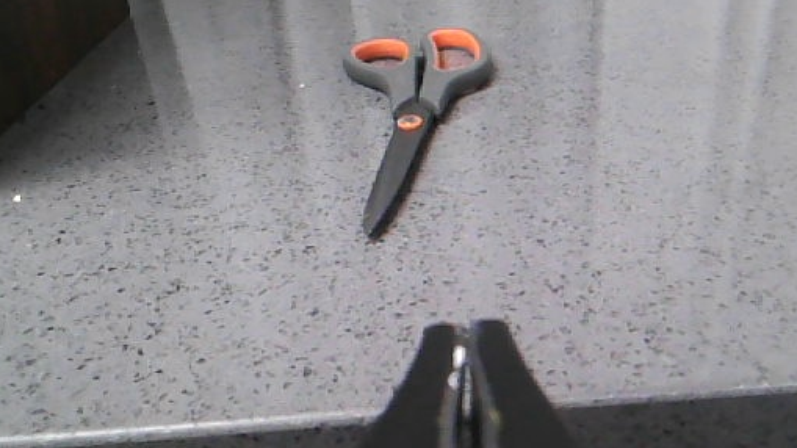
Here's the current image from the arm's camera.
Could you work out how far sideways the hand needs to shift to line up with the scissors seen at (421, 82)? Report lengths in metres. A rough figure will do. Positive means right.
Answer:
-0.02
